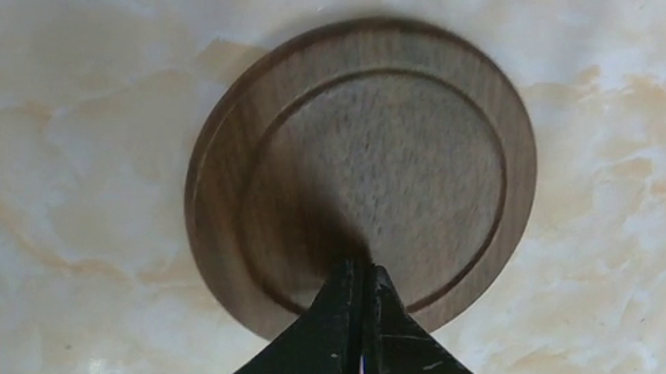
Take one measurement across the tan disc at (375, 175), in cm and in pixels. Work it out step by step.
Actual size ≈ 8.9 cm
Edges: (187, 185), (534, 168)
Apparent size = √((534 − 187)² + (185 − 168)²) = 347 px
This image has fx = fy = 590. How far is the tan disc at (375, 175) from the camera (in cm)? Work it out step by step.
Distance = focal length × actual size / apparent size = 590 × 8.9 / 347 = 15.1 cm
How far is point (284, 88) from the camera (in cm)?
13.0
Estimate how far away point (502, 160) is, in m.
0.153
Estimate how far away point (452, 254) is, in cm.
15.9
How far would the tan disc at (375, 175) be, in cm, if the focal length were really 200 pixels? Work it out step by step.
Distance = focal length × actual size / apparent size = 200 × 8.9 / 347 = 5.1 cm
